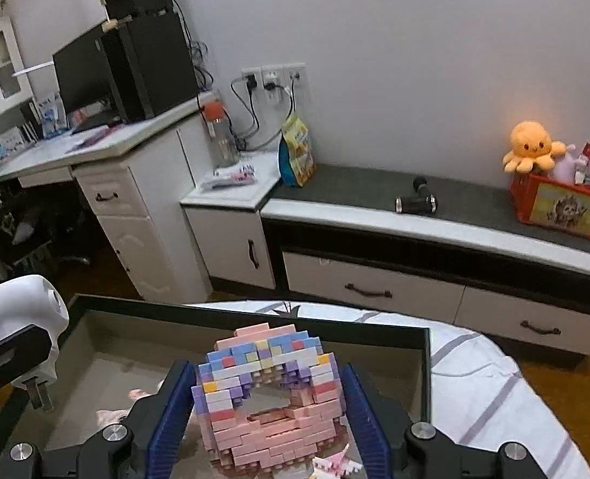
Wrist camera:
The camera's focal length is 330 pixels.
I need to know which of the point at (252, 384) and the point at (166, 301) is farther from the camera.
Depth comparison of the point at (252, 384) and the point at (166, 301): the farther is the point at (166, 301).
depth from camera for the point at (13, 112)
The distance from the camera to the point at (13, 112) is 1.57 m.
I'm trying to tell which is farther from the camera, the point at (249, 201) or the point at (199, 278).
Between the point at (249, 201) and the point at (199, 278), the object deeper in the scene is the point at (199, 278).
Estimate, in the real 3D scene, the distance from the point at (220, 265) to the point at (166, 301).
In the real scene, the point at (220, 265) and the point at (166, 301) are separated by 0.29 m, point to point.
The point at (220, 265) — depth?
The point at (220, 265) has a depth from the camera of 1.25 m.
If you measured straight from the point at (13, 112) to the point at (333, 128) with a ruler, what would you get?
A straight line from the point at (13, 112) to the point at (333, 128) would be 2.14 m long.
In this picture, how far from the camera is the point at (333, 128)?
Along the camera's viewing axis, the point at (333, 128) is 1.16 m out.
